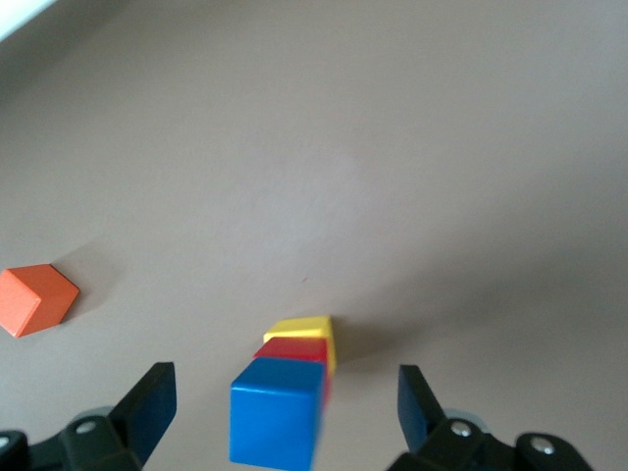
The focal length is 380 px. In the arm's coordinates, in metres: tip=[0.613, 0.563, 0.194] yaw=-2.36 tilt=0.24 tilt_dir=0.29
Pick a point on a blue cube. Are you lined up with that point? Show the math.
Blue cube: at (276, 409)
Going straight down, the gripper lands at: (347, 298)
Offset right in the image ~ -0.025 m
Offset up in the image ~ -0.040 m
Image right, in the arm's axes = (cos(yaw), sin(yaw)) = (cos(-2.36), sin(-2.36)) = (-0.710, -0.704)
Image up, in the arm's axes = (-sin(yaw), cos(yaw)) = (0.704, -0.710)
Move = offset right * image right + offset up * image up = -0.025 * (-0.710, -0.704) + (-0.040) * (0.704, -0.710) = (-0.010, 0.046) m
Goal = tip + move = (0.613, 0.563) + (-0.010, 0.046) = (0.603, 0.609) m
Distance to move = sqrt((-0.010)**2 + 0.046**2) = 0.047 m
Lined up (within 0.02 m)? 0.047 >= 0.02, so no
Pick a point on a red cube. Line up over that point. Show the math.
Red cube: at (294, 350)
Going straight down, the gripper lands at: (347, 298)
Offset right in the image ~ -0.030 m
Offset up in the image ~ -0.026 m
Image right, in the arm's axes = (cos(yaw), sin(yaw)) = (cos(-2.36), sin(-2.36)) = (-0.710, -0.704)
Image up, in the arm's axes = (-sin(yaw), cos(yaw)) = (0.704, -0.710)
Move = offset right * image right + offset up * image up = -0.030 * (-0.710, -0.704) + (-0.026) * (0.704, -0.710) = (0.003, 0.040) m
Goal = tip + move = (0.613, 0.563) + (0.003, 0.040) = (0.616, 0.603) m
Distance to move = sqrt(0.003**2 + 0.040**2) = 0.040 m
Lined up to begin with (within 0.02 m)? 0.040 >= 0.02, so no
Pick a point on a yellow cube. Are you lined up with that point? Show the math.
Yellow cube: at (303, 328)
Going straight down, the gripper lands at: (347, 298)
Offset right in the image ~ -0.035 m
Offset up in the image ~ -0.021 m
Image right, in the arm's axes = (cos(yaw), sin(yaw)) = (cos(-2.36), sin(-2.36)) = (-0.710, -0.704)
Image up, in the arm's axes = (-sin(yaw), cos(yaw)) = (0.704, -0.710)
Move = offset right * image right + offset up * image up = -0.035 * (-0.710, -0.704) + (-0.021) * (0.704, -0.710) = (0.010, 0.040) m
Goal = tip + move = (0.613, 0.563) + (0.010, 0.040) = (0.623, 0.603) m
Distance to move = sqrt(0.010**2 + 0.040**2) = 0.041 m
Lined up (within 0.02 m)? 0.041 >= 0.02, so no
